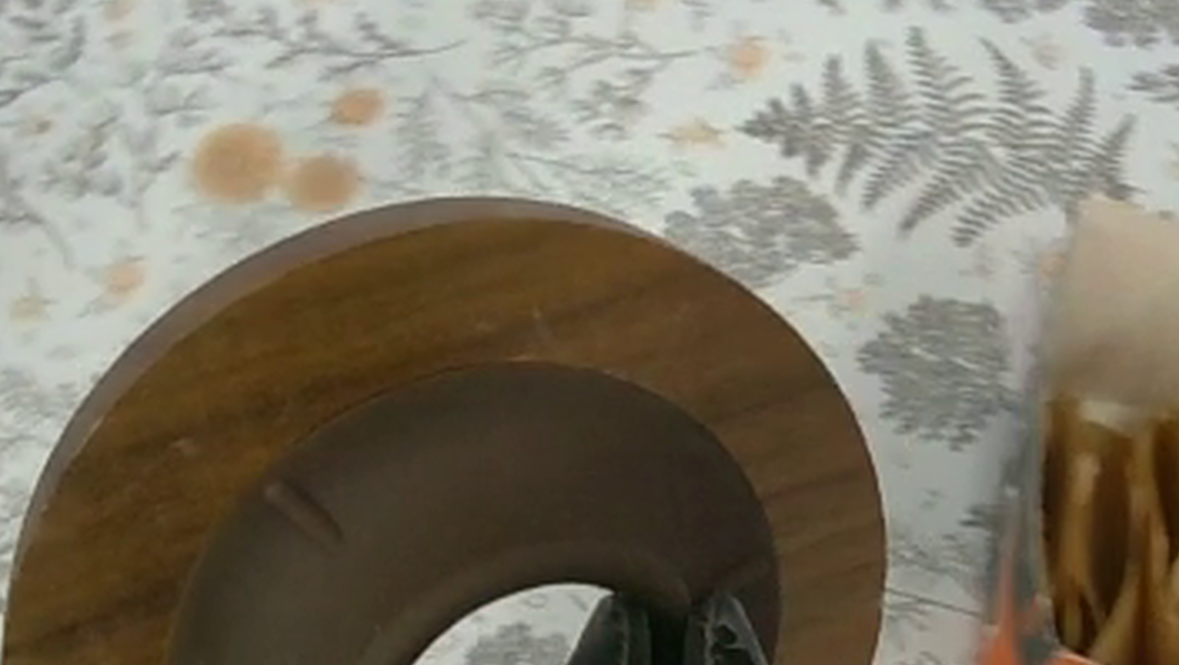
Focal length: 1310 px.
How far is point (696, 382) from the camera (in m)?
0.139
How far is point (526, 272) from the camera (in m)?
0.129
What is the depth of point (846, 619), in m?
0.160
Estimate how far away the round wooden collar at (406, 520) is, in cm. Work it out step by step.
True size ≈ 9.1 cm
Edges: (8, 608), (856, 422)
Apparent size = √((856 - 8)² + (608 - 422)²) = 868 px
Distance = focal length · true size / apparent size = 1310 · 9.1 / 868 = 13.7 cm
